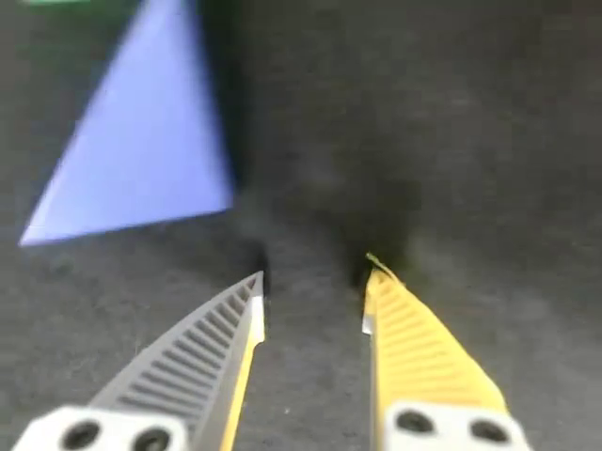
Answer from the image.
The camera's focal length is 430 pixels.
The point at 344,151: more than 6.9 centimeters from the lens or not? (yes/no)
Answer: Yes.
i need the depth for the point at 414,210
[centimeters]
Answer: About 11.9 centimeters.
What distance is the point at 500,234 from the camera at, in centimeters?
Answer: About 12.4 centimeters.
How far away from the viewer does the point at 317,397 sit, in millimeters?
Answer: About 148 millimeters.
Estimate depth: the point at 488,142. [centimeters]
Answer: About 11.1 centimeters.
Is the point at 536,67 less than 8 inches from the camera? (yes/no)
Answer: Yes.
